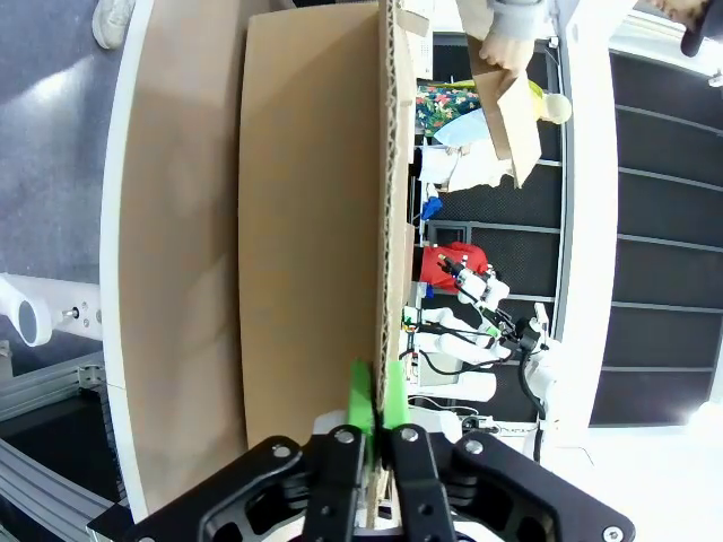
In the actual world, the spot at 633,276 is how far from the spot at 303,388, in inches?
210.9 in.
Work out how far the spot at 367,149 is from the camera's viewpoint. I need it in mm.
212 mm.
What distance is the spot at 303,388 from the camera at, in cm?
24.2 cm.
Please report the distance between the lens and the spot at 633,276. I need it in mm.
4348 mm.
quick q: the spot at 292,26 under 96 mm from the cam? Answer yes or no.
No.
